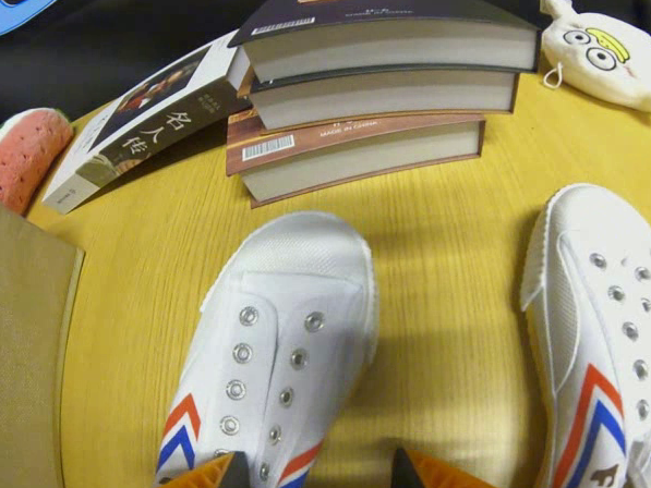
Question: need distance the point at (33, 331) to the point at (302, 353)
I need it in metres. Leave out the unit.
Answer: 0.231

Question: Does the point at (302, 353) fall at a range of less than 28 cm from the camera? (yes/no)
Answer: Yes.

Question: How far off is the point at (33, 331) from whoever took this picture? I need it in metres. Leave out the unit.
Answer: 0.206

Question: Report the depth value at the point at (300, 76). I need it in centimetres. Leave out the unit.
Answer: 19.0

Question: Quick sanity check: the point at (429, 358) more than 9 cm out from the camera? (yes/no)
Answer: Yes.

